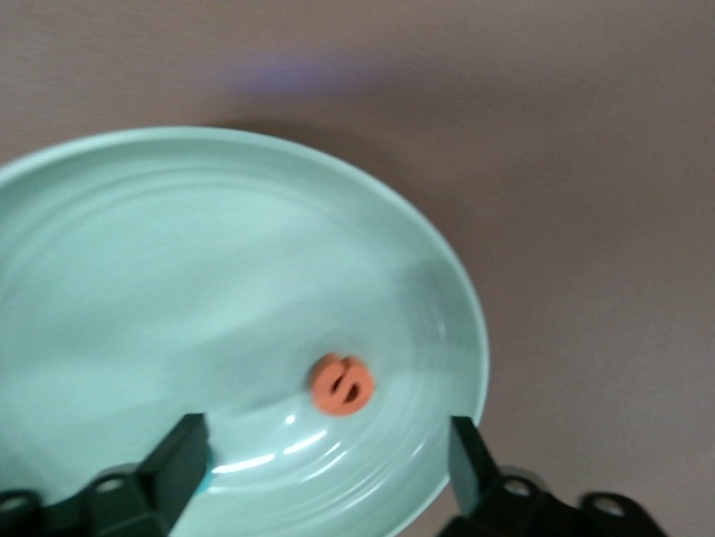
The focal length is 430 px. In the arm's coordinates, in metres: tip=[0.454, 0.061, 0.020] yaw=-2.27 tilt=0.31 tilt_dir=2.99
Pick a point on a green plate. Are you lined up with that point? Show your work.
Green plate: at (184, 265)
Spot straight below the gripper: (328, 405)
Offset right in the image: about -0.046 m
Offset up in the image: about 0.063 m
Image right, in the arm's axes = (cos(yaw), sin(yaw)) = (cos(-2.27), sin(-2.27)) = (-0.644, -0.765)
Image up, in the arm's axes = (-sin(yaw), cos(yaw)) = (0.765, -0.644)
Move = offset right * image right + offset up * image up = -0.046 * (-0.644, -0.765) + 0.063 * (0.765, -0.644) = (0.078, -0.005) m
Goal = tip + move = (0.454, 0.061) + (0.078, -0.005) = (0.532, 0.056) m
Length of the move = sqrt(0.078^2 + (-0.005)^2) = 0.078 m
Lined up (within 0.02 m)? 0.078 >= 0.02, so no
